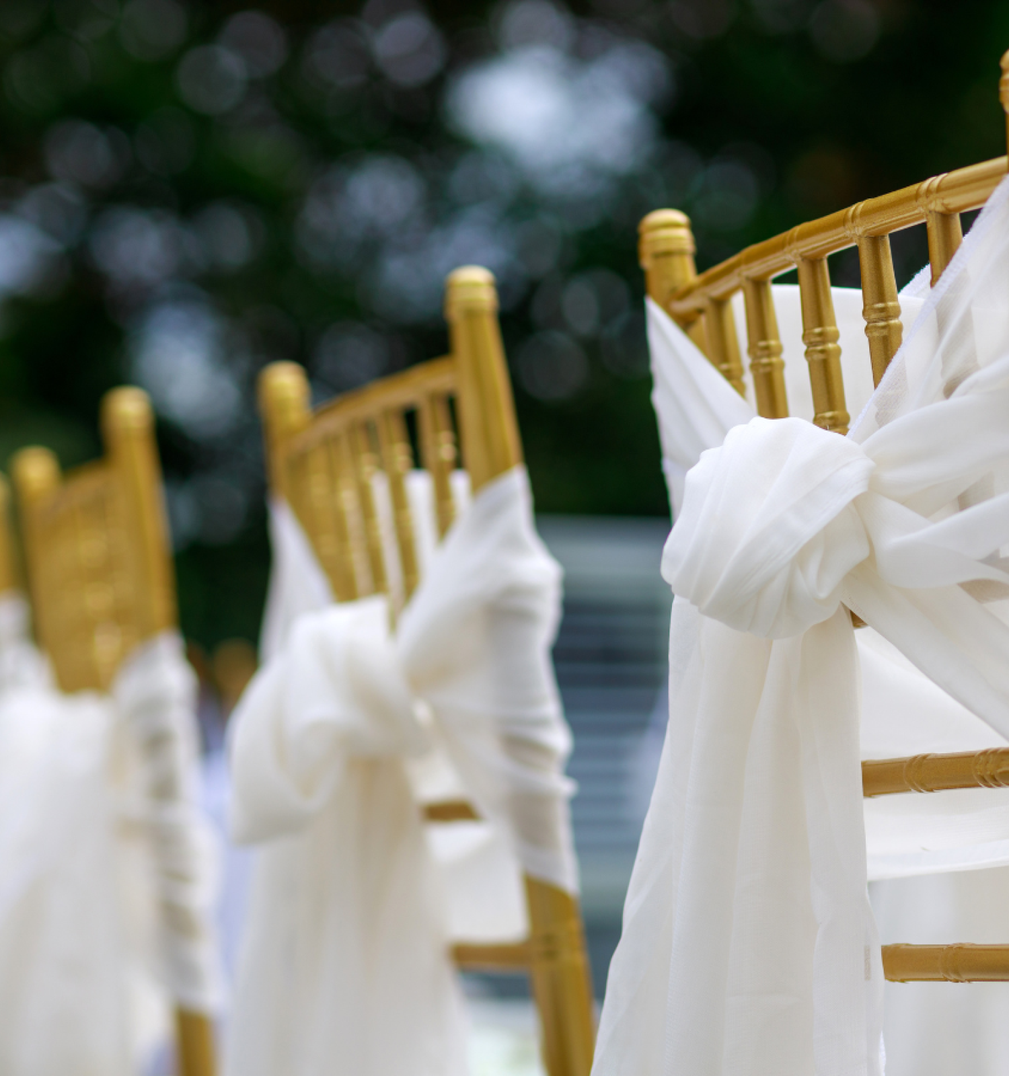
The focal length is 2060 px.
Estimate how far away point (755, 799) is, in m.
1.157
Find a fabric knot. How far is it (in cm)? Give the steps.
Pixel: (321, 717)
Endpoints: (240, 842), (386, 600)
Size in pixels = √((386 − 240)² + (842 − 600)²) = 283 px
Actual size ≈ 20.9 cm
Depth = focal length × actual size / size in pixels = 2060 × 20.9 / 283 = 152.1 cm
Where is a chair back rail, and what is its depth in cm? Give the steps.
Pixel: (813, 283)
Endpoints: (687, 331), (1003, 173)
Size in pixels = √((1003 − 687)² + (331 − 173)²) = 353 px
Actual size ≈ 20.4 cm
Depth = focal length × actual size / size in pixels = 2060 × 20.4 / 353 = 119.0 cm
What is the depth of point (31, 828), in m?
1.933
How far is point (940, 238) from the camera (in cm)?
111.9
